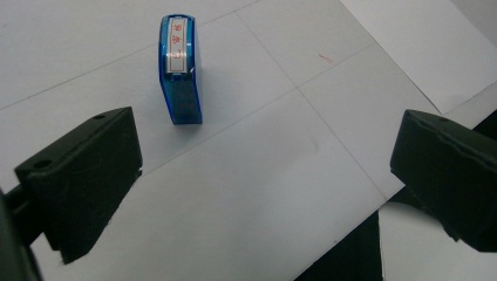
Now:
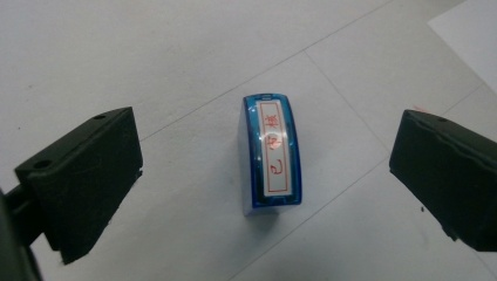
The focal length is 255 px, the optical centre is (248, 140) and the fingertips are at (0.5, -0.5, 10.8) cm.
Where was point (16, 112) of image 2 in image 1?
out of view
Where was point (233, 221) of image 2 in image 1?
[165, 127]
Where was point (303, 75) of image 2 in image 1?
[232, 29]
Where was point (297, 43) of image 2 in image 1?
[230, 6]
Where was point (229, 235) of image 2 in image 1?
[160, 137]
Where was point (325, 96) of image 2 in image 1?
[248, 44]
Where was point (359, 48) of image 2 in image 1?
[280, 12]
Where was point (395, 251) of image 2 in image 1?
[291, 154]
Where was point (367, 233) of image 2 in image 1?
[270, 141]
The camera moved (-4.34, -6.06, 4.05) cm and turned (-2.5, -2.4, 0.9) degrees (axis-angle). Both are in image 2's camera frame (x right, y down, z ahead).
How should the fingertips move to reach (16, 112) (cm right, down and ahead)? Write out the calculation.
Match in image 1: out of view, so can't triangulate
Estimated depth: about 15.0 cm
Right of the camera: about -13.8 cm
Down from the camera: about -1.7 cm
Offset = (right, down, depth) - fingertips = (-13.8, -1.7, 15.0) - (0.5, -0.5, 10.8) = (-14.3, -1.2, 4.2) cm
If I closed now, would that point be between the fingertips? no
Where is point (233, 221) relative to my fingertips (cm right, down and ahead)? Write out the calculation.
Match in image 1: (165, 127)
Lens distortion: small
With the camera's turn undone = (165, 127) rotated by (2.5, 2.4, -0.9) degrees = (176, 117)
Shift in y = 117 - 221 = -104 px
Pixels from centre = 117 - 140 = -23 px
Depth = (focal length * move down - pixels from centre * move ahead) / shift = (255 * (-6.06) - (-23) * 4.05) / (-104) = (-1545.3 - (-93.15)) / (-104) = -1452.15 / (-104) = 14.0 cm
Right of the camera = (x - centre x) * depth / focal length = (233 - 248) * 14.0 / 255 = -0.8 cm
Down from the camera = (y - centre y) * depth / focal length = (221 - 140) * 14.0 / 255 = 4.4 cm
Offset = (right, down, depth) - fingertips = (-0.8, 4.4, 14.0) - (0.5, -0.5, 10.8) = (-1.3, 4.9, 3.2) cm
If I closed now, would that point be between the fingertips? no
